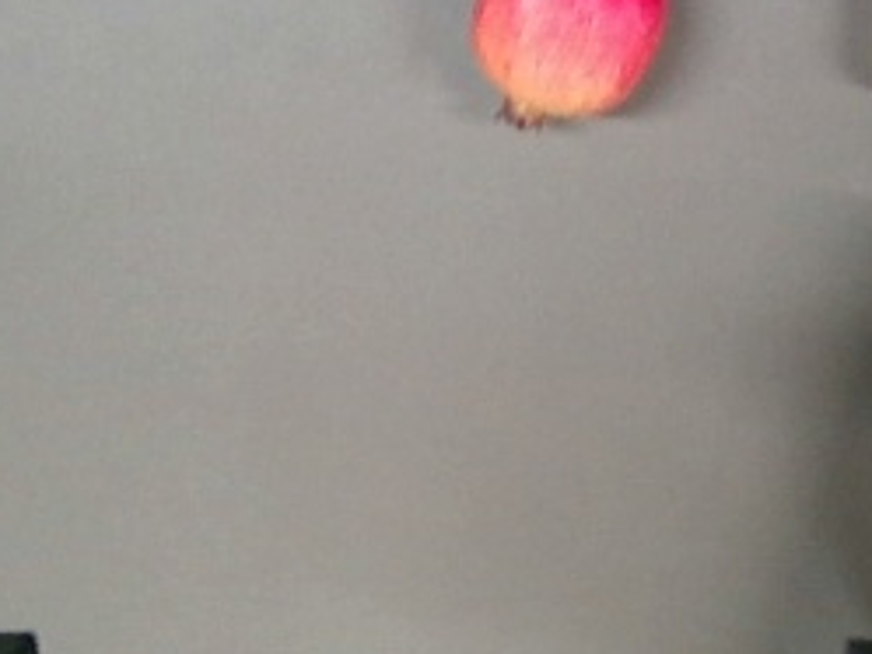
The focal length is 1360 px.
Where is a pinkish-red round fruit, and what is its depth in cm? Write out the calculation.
Location: (572, 5)
Endpoints: (474, 20), (663, 20)
Span in pixels = 663 - 474 = 189 px
True span ≈ 7.2 cm
Depth = focal length × true span / span in pixels = 1360 × 7.2 / 189 = 51.8 cm
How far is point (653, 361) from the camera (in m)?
0.598
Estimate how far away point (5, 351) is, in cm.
63.0
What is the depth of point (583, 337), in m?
0.599
